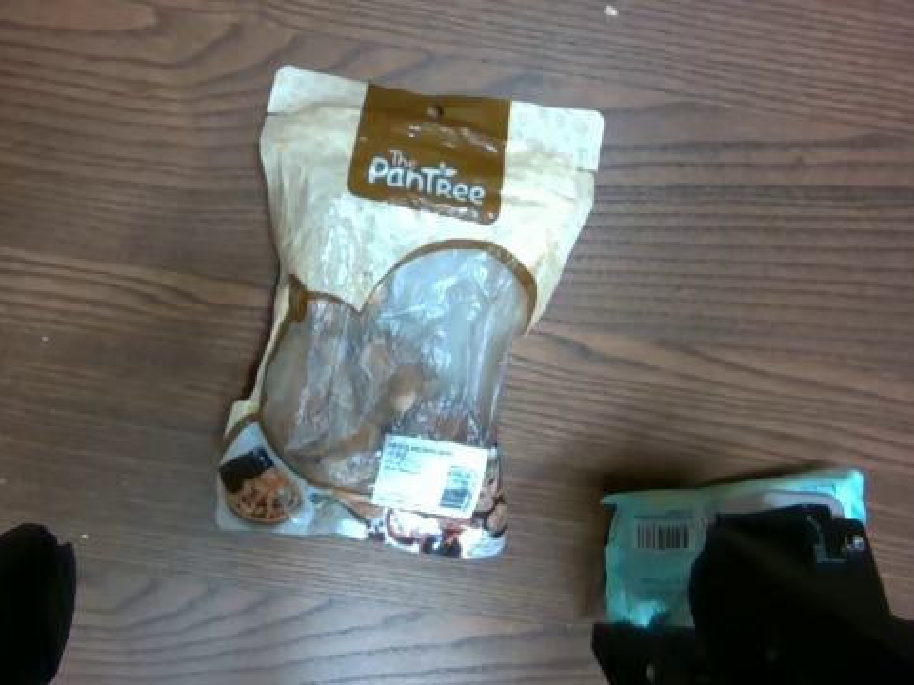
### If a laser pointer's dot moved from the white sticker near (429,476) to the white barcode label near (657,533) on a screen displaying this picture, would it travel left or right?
right

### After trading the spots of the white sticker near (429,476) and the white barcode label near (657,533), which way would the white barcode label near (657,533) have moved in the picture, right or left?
left

